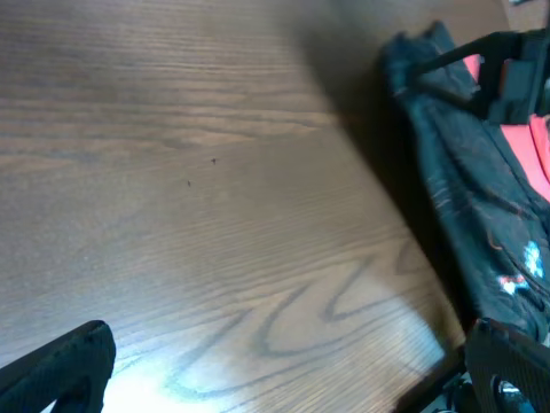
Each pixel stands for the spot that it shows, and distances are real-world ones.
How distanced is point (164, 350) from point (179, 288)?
0.06 meters

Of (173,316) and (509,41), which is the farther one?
(173,316)

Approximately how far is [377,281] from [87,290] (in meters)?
0.35

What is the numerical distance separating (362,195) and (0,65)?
1.355ft

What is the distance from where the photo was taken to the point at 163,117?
15.16 inches

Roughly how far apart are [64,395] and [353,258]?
431 millimetres

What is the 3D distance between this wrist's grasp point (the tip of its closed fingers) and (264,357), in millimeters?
330

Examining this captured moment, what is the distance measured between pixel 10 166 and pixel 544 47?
1.398ft

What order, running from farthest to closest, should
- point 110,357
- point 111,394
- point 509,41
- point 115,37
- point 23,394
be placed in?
point 115,37 > point 111,394 > point 509,41 > point 110,357 > point 23,394

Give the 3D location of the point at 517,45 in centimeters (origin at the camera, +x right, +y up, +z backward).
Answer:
(17.9, 11.9, -26.5)

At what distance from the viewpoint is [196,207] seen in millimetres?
388

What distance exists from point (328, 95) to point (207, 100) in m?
0.18

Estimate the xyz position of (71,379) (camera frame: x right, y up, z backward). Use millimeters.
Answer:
(-43, -37, -80)

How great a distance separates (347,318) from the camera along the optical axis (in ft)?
1.52

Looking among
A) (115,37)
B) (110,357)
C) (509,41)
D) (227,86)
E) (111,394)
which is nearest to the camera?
(110,357)

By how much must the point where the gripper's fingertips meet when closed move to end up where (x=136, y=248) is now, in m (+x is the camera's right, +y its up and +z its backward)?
(-0.132, -0.005, -0.257)

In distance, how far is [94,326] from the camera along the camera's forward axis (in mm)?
91

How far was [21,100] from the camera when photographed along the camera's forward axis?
324 millimetres

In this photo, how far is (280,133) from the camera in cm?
45.6

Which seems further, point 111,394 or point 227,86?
point 227,86

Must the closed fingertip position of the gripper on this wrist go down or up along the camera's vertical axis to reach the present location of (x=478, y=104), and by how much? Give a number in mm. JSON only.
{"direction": "up", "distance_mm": 116}

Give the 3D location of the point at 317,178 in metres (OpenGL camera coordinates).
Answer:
(0.055, 0.036, -0.476)

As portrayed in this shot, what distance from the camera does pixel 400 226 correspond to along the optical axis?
54.1 cm

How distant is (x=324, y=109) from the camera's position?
50.0 cm

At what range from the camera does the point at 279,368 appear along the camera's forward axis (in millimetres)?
405

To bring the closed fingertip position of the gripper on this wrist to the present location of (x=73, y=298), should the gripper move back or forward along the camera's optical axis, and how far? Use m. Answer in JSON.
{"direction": "forward", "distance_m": 0.225}

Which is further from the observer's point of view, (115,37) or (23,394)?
(115,37)
